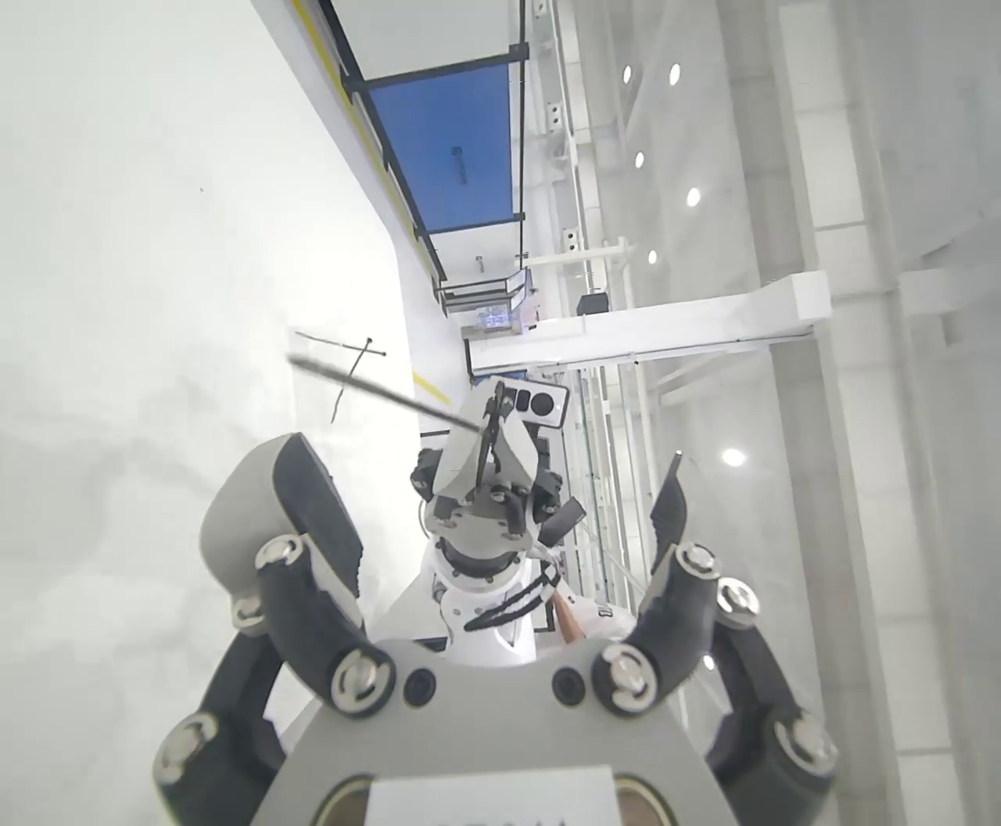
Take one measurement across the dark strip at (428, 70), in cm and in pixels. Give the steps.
Physical span ≈ 90.6 cm
Opposite edges: (351, 90), (528, 45)
Span in pixels = sqrt((528 - 351)^2 + (90 - 45)^2) = 183 px
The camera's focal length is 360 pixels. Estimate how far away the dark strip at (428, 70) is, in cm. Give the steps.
Distance = focal length * physical span / span in pixels = 360 * 90.6 / 183 = 178.2 cm
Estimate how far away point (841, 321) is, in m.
2.319
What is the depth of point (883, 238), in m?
2.204
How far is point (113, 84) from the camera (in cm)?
16.7
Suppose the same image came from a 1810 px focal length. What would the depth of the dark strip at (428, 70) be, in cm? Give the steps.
Distance = focal length * physical span / span in pixels = 1810 * 90.6 / 183 = 896.1 cm
